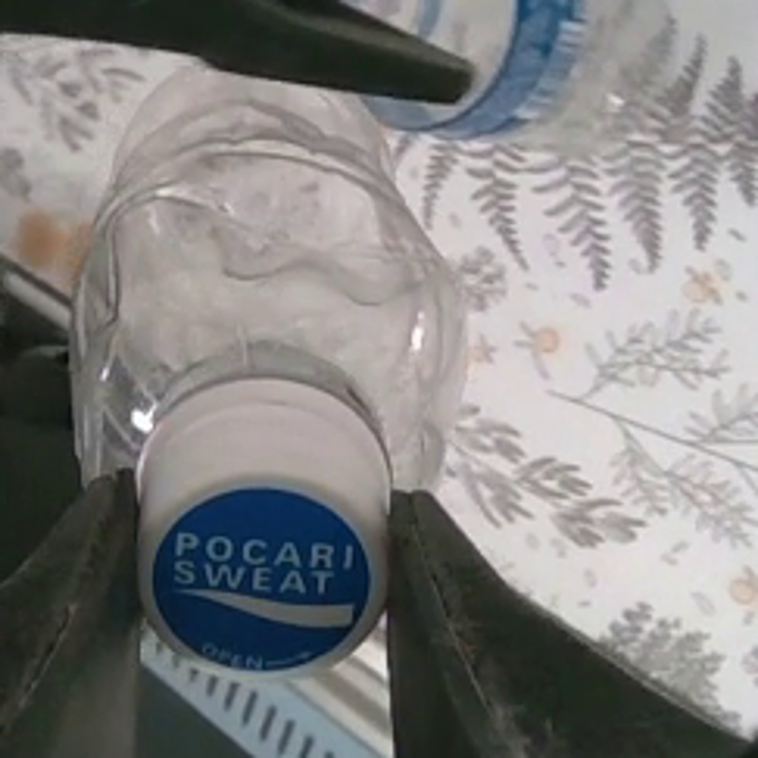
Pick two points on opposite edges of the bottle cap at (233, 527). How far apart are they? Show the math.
Actual size ≈ 2.7 cm
Opposite edges: (141, 527), (385, 527)
Size in the image = 385 − 141 = 244 px
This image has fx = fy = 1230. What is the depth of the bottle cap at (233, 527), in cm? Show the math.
Depth = focal length × actual size / size in the image = 1230 × 2.7 / 244 = 13.6 cm
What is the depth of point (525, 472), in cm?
44.6
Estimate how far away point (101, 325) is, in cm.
18.1
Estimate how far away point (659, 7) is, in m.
0.41
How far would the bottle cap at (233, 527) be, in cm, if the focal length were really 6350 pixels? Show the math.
Depth = focal length × actual size / size in the image = 6350 × 2.7 / 244 = 70.3 cm
